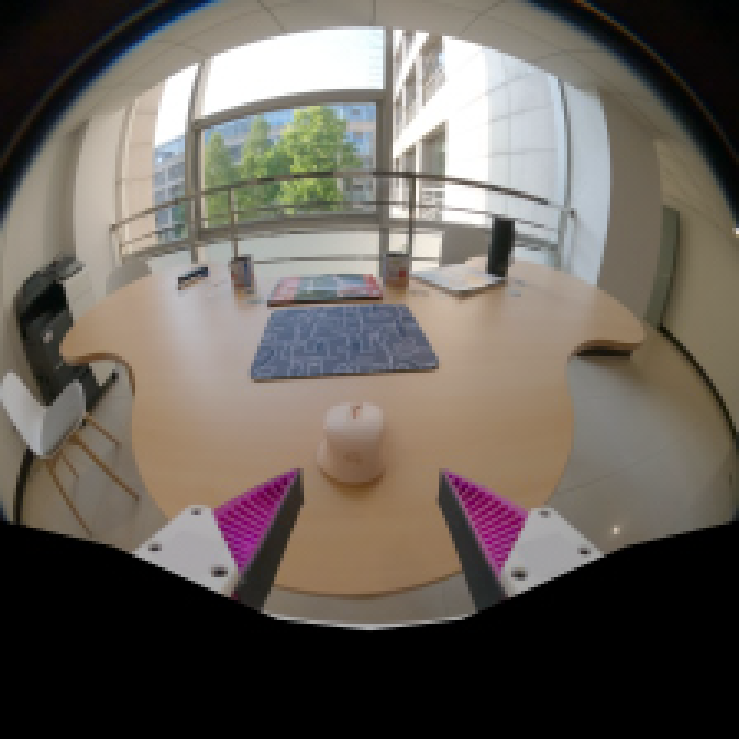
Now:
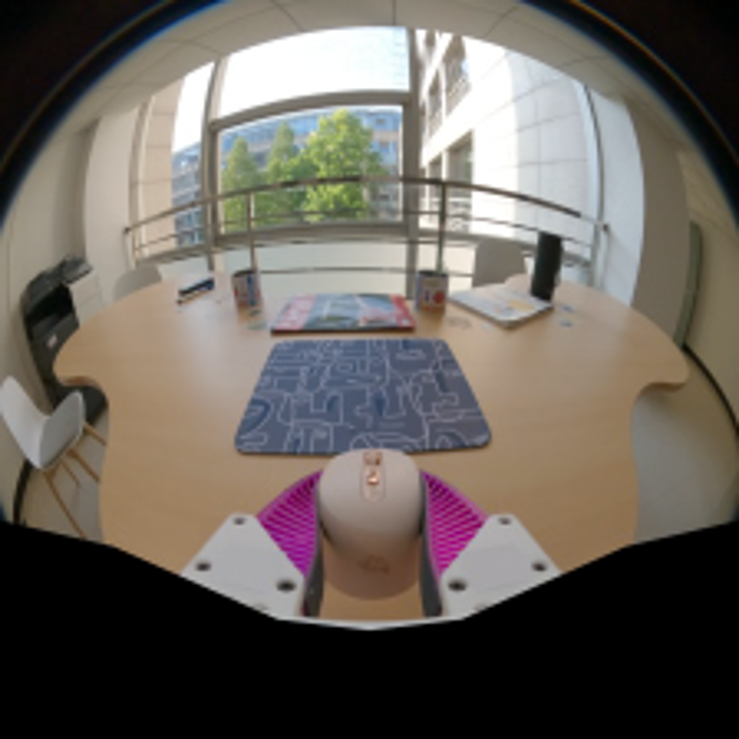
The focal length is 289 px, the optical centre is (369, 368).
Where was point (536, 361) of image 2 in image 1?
[481, 318]
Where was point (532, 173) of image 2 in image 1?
[503, 162]
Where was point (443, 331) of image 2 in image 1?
[406, 299]
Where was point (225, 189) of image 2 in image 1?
[207, 186]
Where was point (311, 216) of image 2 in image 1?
[287, 209]
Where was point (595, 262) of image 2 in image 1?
[562, 245]
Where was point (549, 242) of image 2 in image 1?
[501, 225]
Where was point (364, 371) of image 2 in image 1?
[343, 326]
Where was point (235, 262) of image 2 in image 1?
[218, 254]
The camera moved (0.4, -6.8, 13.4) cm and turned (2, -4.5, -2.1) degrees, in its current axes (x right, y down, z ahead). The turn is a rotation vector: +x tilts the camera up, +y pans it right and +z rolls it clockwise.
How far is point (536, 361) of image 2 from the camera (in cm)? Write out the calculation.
Match in image 1: (481, 318)
Lens distortion: too large to triangulate
Depth ≈ 45.9 cm
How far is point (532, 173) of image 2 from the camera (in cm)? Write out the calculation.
Match in image 1: (503, 162)
Lens distortion: too large to triangulate
Depth ≈ 222.5 cm
